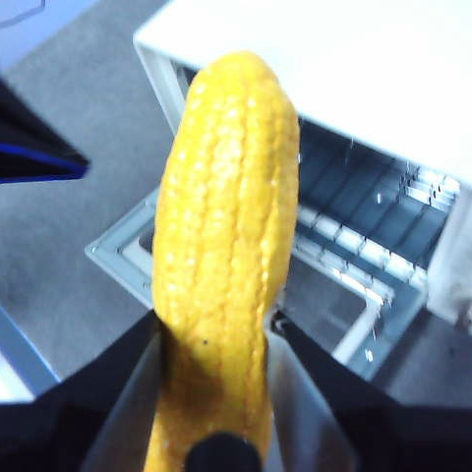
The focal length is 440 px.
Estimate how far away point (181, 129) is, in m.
0.116
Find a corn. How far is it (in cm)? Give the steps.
Location: (224, 256)
Endpoints: (153, 256), (287, 272)
Span in the image = √((287 - 153)² + (272 - 256)²) = 135 px
Actual span ≈ 3.6 cm
Depth = focal length · actual span / span in the image = 440 · 3.6 / 135 = 11.7 cm
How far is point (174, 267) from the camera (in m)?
0.113
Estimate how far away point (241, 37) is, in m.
0.357
